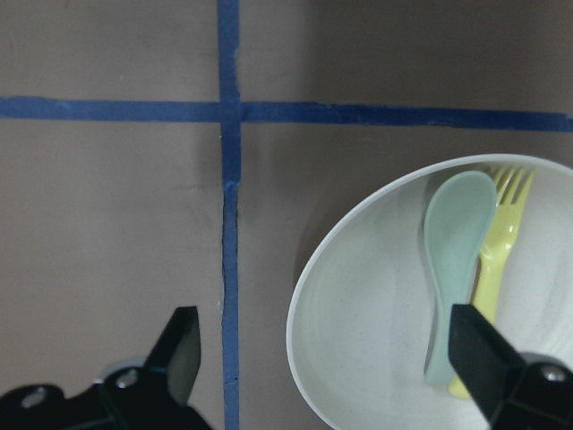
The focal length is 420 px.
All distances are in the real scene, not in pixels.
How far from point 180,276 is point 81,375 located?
0.322ft

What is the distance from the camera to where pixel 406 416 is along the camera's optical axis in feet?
0.916

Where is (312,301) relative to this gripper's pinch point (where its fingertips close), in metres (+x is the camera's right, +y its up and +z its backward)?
(0.000, -0.014, -0.093)

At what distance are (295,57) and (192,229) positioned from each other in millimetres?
105

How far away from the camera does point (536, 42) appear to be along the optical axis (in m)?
0.205

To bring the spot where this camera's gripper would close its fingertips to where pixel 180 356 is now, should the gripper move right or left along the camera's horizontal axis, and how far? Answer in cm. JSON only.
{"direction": "left", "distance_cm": 4.4}

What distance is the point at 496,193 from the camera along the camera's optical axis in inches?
8.26

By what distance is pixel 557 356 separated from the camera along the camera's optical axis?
26.9 cm

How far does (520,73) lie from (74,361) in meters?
0.302

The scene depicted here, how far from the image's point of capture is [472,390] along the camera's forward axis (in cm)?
12.5

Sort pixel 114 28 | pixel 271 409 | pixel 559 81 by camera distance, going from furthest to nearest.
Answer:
pixel 271 409 > pixel 559 81 > pixel 114 28

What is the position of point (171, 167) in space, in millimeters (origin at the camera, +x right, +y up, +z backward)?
(-63, 24, -217)

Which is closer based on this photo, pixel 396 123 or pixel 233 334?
pixel 396 123

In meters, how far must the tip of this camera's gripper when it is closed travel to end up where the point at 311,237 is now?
0.082

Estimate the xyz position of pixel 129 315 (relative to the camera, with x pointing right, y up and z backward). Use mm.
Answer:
(-98, -61, -249)

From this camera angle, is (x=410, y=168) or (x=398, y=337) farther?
(x=398, y=337)

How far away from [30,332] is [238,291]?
127 mm

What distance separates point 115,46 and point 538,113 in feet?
0.702

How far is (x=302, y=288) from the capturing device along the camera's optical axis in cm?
22.9

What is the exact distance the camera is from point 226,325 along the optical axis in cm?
25.6

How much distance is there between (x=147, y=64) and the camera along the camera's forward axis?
0.649 ft

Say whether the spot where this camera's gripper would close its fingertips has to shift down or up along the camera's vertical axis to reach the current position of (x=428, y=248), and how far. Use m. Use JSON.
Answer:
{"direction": "up", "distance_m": 0.020}

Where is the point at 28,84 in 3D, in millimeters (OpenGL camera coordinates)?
(-126, 61, -198)

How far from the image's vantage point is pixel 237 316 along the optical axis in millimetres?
254

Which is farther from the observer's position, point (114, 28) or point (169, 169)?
point (169, 169)

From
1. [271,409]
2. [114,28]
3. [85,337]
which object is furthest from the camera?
[271,409]

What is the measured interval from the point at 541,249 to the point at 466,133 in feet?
0.290
